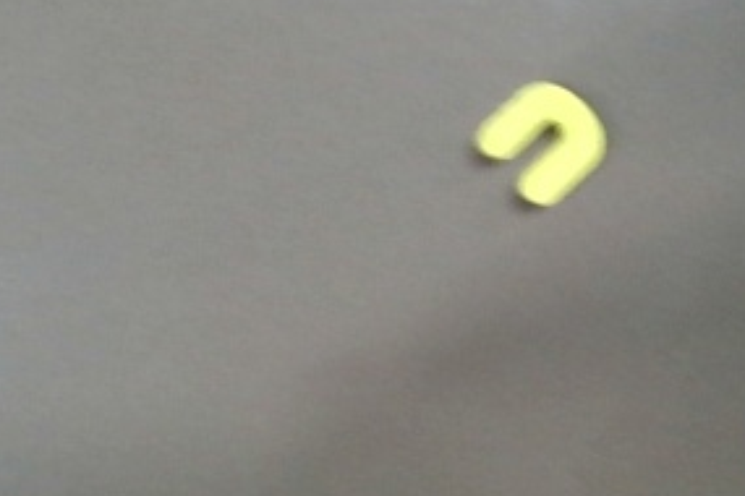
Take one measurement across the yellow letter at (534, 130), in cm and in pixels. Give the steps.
Physical size ≈ 2.5 cm
Edges: (508, 101), (581, 182)
Apparent size = √((581 − 508)² + (182 − 101)²) = 109 px
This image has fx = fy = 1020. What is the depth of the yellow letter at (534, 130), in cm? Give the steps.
Depth = focal length × physical size / apparent size = 1020 × 2.5 / 109 = 23.4 cm
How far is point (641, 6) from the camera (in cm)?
24.0
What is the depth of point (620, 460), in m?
0.24
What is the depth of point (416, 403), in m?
0.24
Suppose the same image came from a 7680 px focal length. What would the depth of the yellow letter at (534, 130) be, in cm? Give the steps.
Depth = focal length × physical size / apparent size = 7680 × 2.5 / 109 = 176.1 cm
